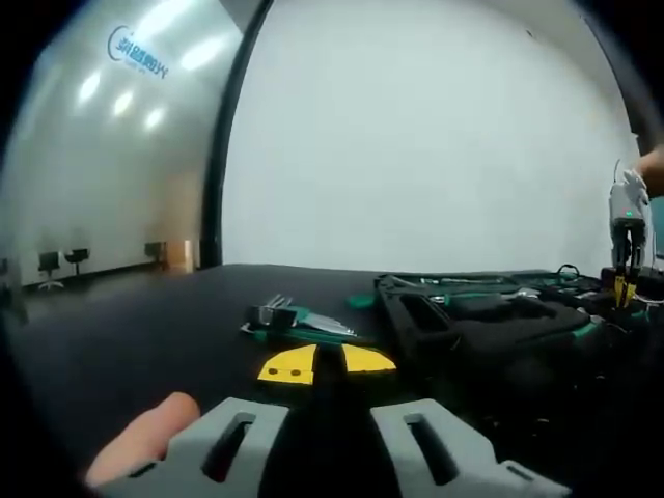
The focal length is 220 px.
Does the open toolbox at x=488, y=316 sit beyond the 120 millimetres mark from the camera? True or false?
True.
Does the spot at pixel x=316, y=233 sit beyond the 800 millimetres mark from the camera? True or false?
False.
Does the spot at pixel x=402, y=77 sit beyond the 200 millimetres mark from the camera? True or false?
True.
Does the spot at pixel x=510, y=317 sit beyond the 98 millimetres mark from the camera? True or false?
True.
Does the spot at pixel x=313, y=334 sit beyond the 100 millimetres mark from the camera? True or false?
True.
